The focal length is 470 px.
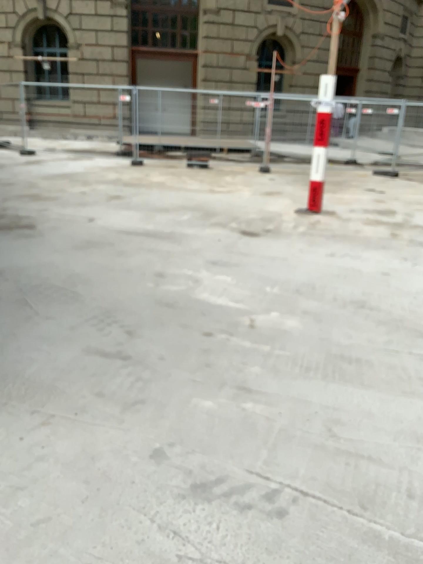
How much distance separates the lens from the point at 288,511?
1.80 m

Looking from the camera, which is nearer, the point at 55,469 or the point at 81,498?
the point at 81,498

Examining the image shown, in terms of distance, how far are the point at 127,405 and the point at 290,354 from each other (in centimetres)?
113

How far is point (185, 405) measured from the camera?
243cm

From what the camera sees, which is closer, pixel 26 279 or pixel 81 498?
pixel 81 498

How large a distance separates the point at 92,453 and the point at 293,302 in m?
2.26

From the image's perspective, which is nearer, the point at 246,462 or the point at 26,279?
the point at 246,462

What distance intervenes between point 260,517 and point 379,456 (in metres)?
0.68

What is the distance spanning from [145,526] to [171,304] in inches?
84.1

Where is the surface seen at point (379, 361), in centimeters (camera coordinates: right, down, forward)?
(105, 51, 299)

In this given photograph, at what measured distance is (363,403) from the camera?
99.4 inches

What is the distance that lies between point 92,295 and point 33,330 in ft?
2.41

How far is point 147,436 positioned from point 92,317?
4.61 feet

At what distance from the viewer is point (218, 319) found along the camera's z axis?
3484 mm

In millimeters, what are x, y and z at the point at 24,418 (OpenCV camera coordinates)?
(-887, 651, 2234)

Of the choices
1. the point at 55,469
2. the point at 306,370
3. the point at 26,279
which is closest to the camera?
the point at 55,469

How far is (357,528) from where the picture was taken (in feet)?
5.72

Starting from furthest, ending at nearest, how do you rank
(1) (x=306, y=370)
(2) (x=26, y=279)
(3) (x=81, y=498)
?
(2) (x=26, y=279), (1) (x=306, y=370), (3) (x=81, y=498)

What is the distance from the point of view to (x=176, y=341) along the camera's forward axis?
10.2 ft

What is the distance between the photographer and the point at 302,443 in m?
2.19

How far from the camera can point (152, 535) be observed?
1.65m

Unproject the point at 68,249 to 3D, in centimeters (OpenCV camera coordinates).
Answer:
(-148, -32, 488)

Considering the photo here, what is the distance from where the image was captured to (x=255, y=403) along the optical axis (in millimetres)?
2479
